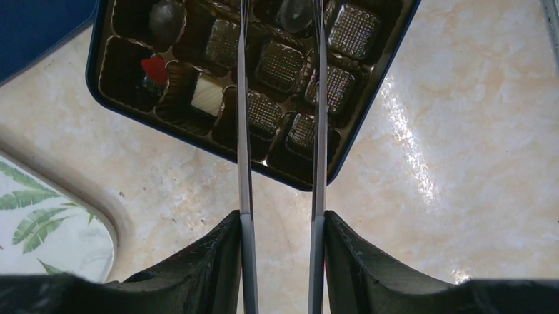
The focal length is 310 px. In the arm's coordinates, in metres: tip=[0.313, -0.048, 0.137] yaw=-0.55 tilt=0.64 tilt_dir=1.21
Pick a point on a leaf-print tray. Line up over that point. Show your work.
Leaf-print tray: at (51, 233)
Going straight down, the gripper lands at: (299, 179)
Offset right in the picture ≈ -0.260 m
Offset up in the picture ≈ -0.082 m
Picture right, in the arm's axes = (cos(yaw), sin(yaw)) = (cos(-0.55), sin(-0.55)) = (0.853, -0.523)
Picture up, in the arm's axes = (-sin(yaw), cos(yaw)) = (0.523, 0.853)
Move = offset right × picture right + offset up × picture up = -0.260 × (0.853, -0.523) + (-0.082) × (0.523, 0.853) = (-0.265, 0.066) m
New position = tip + move = (0.313, -0.048) + (-0.265, 0.066) = (0.048, 0.018) m
Length of the move = √((-0.265)² + 0.066²) = 0.273 m
Already lined up (within 0.02 m)? 0.273 ≥ 0.02, so no
